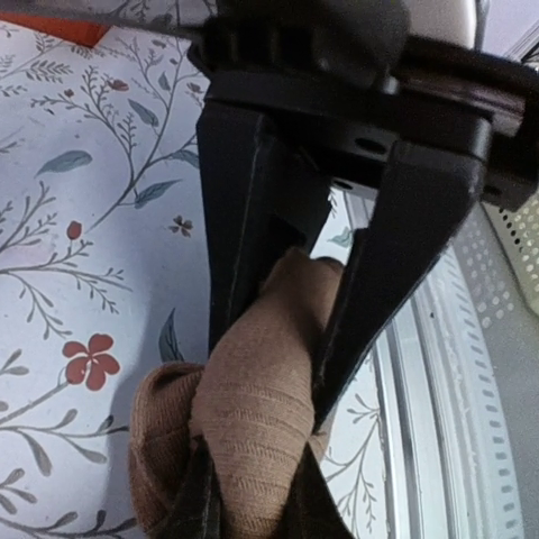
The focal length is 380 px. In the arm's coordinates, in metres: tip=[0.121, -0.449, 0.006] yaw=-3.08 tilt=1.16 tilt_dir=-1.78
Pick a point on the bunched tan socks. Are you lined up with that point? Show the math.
Bunched tan socks: pixel (254, 421)
Where the gripper would land if lowered vertically: (222, 464)
Error right in the picture ~ -0.013 m (as if seen from straight overhead; perspective puts the point's pixel right of the landing spot)
Error up in the picture ~ 0.005 m
Picture right, in the arm's axes = (cos(yaw), sin(yaw)) = (cos(-3.08), sin(-3.08)) = (-0.998, -0.062)
Picture up, in the arm's axes = (-sin(yaw), cos(yaw)) = (0.062, -0.998)
Move = error right * picture right + error up * picture up = -0.013 * (-0.998, -0.062) + 0.005 * (0.062, -0.998) = (0.013, -0.004) m
Target = tip + move = (0.121, -0.449) + (0.013, -0.004) = (0.134, -0.453) m
Length of the move = sqrt(0.013**2 + (-0.004)**2) = 0.014 m
Lined up (within 0.02 m)? 0.014 < 0.02, so yes
